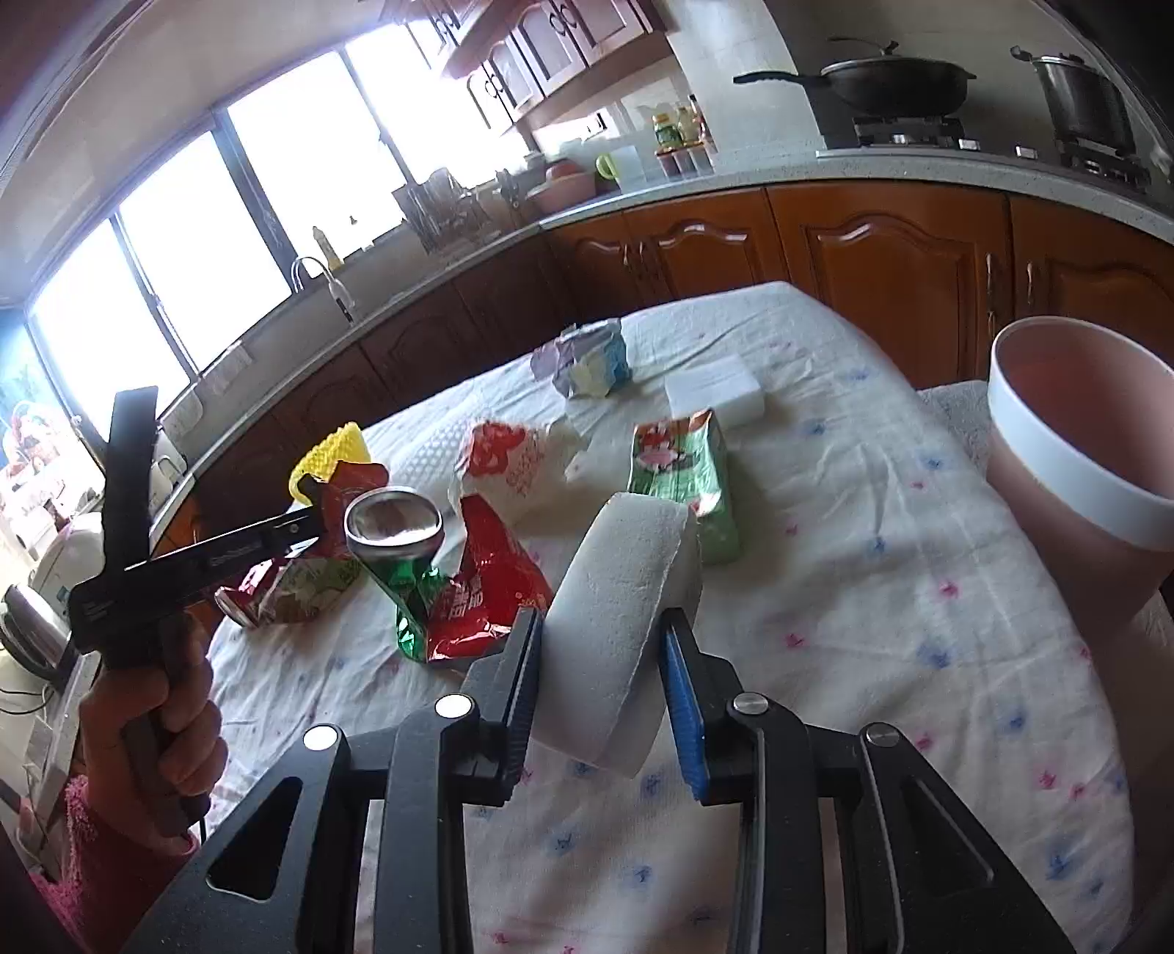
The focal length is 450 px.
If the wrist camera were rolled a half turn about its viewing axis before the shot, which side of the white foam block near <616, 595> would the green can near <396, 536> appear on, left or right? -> right
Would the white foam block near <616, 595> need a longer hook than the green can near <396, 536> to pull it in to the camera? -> no
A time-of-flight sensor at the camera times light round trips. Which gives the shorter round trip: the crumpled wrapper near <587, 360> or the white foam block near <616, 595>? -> the white foam block
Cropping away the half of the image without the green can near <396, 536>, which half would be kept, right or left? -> left
